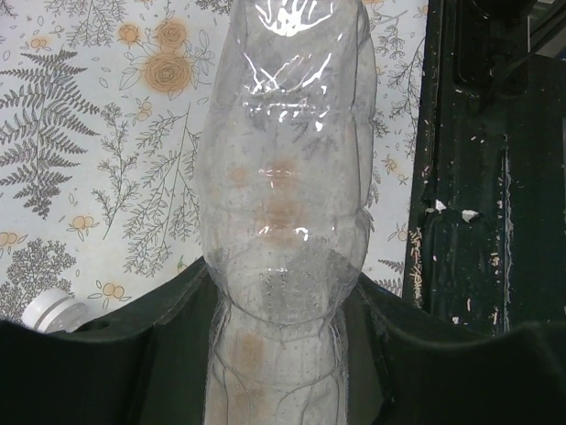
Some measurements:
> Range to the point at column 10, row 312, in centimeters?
26.7 cm
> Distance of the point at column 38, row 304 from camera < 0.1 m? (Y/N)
N
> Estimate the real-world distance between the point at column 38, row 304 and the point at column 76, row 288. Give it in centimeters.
4.7 cm
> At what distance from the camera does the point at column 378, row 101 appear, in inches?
13.1 in
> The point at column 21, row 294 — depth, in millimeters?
271 mm
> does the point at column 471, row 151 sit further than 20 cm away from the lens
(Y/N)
Y
